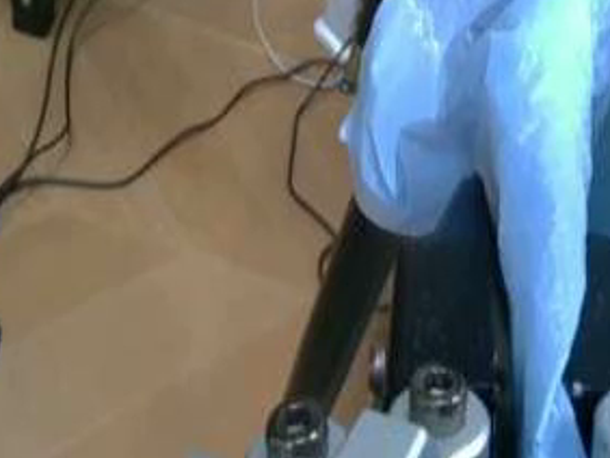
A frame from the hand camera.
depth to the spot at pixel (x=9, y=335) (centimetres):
99
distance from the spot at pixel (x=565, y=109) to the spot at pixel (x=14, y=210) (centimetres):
107
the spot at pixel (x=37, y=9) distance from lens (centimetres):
122
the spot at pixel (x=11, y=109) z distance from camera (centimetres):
117
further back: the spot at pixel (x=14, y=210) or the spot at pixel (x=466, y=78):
spot at pixel (x=14, y=210)
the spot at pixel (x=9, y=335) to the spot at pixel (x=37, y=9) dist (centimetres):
44
